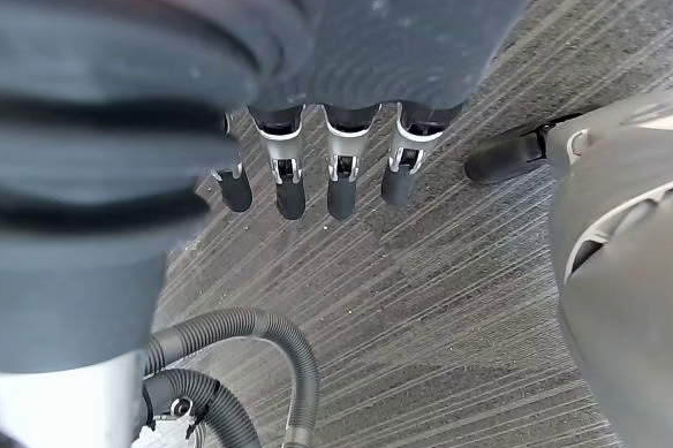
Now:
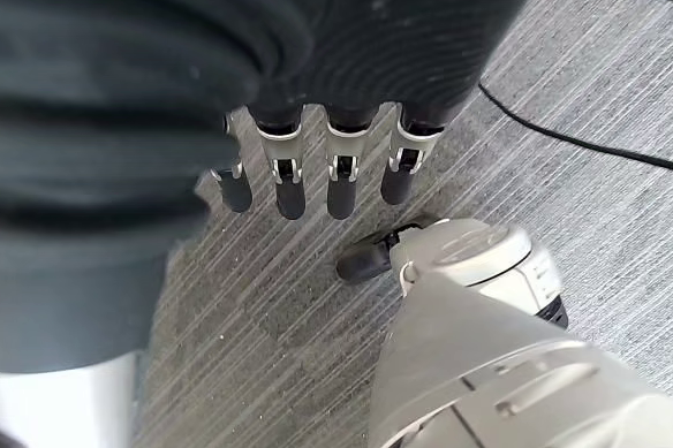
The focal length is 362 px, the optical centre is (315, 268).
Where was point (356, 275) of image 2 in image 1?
[487, 176]
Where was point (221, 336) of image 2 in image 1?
[325, 227]
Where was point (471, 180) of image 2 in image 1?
[667, 67]
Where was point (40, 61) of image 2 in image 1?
on the gripper
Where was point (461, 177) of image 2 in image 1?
[654, 63]
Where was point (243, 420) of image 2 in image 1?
[333, 311]
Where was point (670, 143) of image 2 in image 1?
out of view
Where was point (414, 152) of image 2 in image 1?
on the gripper
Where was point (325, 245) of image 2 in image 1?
[455, 138]
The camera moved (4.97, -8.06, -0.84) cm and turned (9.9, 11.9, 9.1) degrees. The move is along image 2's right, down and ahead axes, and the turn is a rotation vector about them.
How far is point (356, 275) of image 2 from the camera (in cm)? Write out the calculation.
Match in image 1: (487, 176)
Lens distortion: small
Corrected for the turn = (487, 176) rotated by (-9.9, -11.9, -9.1) degrees = (388, 227)
Disparity in y = 227 - 275 = -48 px
Pixels from centre = 227 - 268 = -41 px
Depth = (focal length * move down - pixels from centre * move ahead) / disparity = (362 * (-8.06) - (-41) * (-0.84)) / (-48) = (-2917.72 - 34.44) / (-48) = -2952.16 / (-48) = 61.5 cm
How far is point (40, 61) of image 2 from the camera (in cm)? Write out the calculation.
Match in image 1: it moves with the camera, so can't triangulate
Depth by eye: about 3.7 cm
